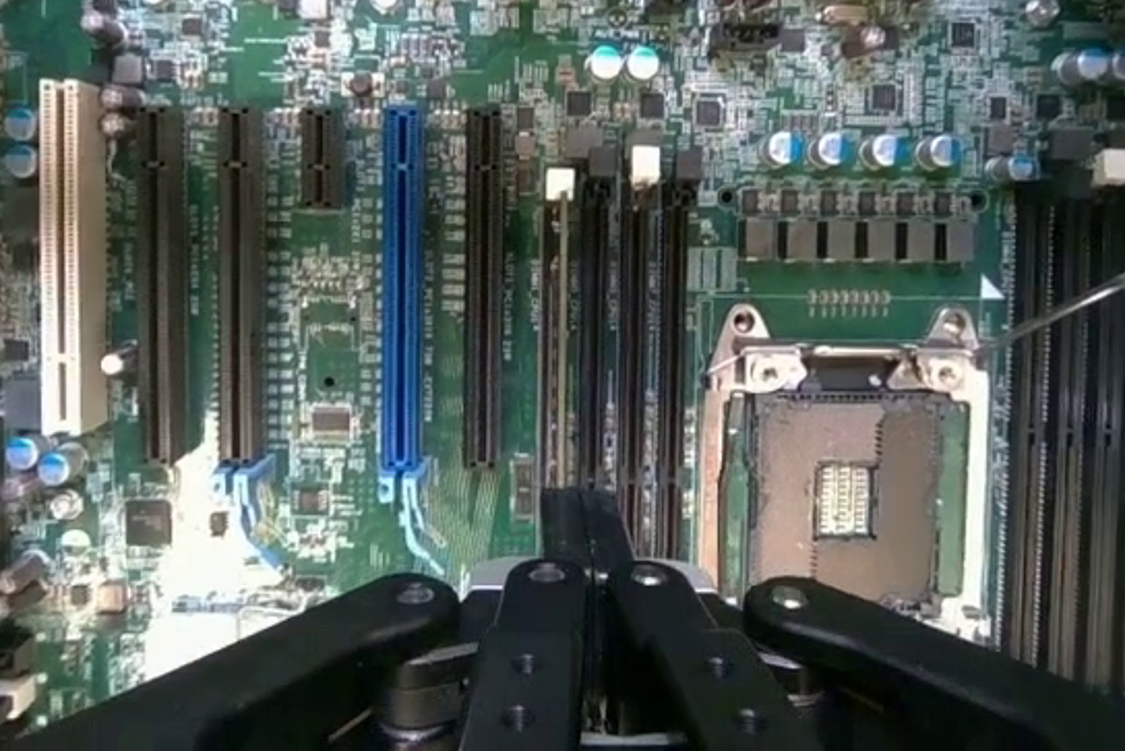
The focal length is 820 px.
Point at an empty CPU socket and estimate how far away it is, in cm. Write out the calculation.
Position in the image: (850, 472)
Edges: (754, 495), (935, 499)
Size in the image = √((935 - 754)² + (499 - 495)²) = 181 px
Real size ≈ 4.9 cm
Distance from the camera = focal length · real size / size in the image = 820 · 4.9 / 181 = 22.2 cm
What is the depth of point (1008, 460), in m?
0.215
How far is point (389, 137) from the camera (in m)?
0.204
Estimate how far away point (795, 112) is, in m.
0.211
